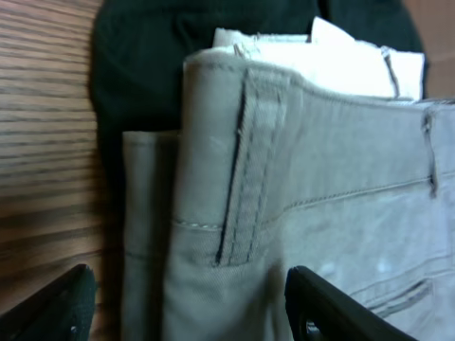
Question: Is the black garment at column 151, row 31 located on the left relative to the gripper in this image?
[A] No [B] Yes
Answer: B

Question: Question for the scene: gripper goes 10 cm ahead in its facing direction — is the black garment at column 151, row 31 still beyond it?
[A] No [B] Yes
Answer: A

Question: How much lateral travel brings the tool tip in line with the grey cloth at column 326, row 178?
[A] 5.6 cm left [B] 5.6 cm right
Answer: B

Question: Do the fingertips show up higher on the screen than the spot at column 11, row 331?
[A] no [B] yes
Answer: B

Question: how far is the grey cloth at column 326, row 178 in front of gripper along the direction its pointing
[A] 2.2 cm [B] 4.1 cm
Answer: B

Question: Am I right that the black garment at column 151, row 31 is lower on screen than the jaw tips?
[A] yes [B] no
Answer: B

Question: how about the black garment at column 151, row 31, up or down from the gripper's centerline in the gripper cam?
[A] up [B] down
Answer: A

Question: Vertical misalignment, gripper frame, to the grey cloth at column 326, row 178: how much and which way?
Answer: 1.6 cm up

